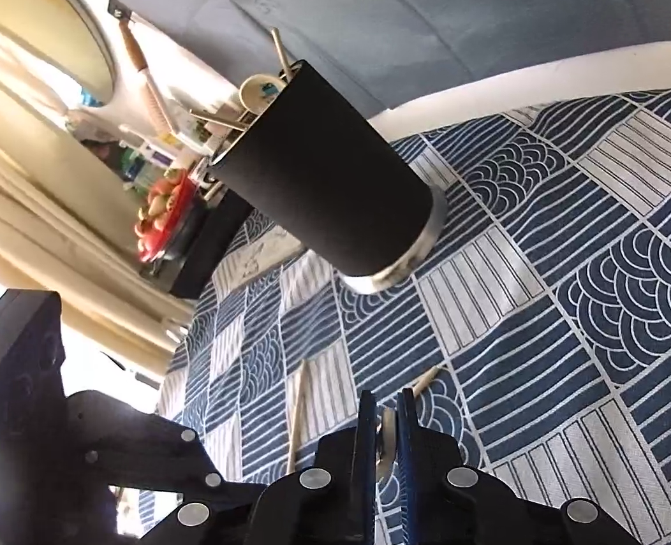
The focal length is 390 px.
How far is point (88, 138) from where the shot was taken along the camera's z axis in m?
1.021

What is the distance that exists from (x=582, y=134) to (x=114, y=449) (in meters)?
0.350

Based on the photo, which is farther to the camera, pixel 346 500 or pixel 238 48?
pixel 238 48

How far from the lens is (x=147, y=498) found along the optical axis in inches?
17.17

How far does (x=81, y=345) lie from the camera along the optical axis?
103.1 centimetres

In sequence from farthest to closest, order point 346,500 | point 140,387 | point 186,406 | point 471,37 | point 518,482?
point 140,387 → point 186,406 → point 471,37 → point 518,482 → point 346,500

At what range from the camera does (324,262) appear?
0.397 metres

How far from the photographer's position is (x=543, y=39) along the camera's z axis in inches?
10.92

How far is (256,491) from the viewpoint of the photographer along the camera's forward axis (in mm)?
153

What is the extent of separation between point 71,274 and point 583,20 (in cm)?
121.3

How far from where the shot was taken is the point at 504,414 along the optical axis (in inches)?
7.04

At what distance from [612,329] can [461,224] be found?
147 mm

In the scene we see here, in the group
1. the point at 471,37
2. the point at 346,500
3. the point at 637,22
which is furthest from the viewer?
the point at 471,37

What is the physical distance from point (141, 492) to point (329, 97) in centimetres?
55.6

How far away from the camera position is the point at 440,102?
0.419 m

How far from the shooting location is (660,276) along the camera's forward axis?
0.148 metres

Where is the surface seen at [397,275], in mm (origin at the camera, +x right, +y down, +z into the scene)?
(47, 2, 298)

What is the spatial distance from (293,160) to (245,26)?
0.356 m

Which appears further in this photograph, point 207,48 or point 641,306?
point 207,48

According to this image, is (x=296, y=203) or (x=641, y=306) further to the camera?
(x=296, y=203)

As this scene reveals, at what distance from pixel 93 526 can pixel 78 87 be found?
1365mm

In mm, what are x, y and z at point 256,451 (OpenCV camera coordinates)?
(-72, 154, 313)

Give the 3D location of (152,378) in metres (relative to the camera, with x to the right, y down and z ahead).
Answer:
(-0.608, 0.332, 1.158)
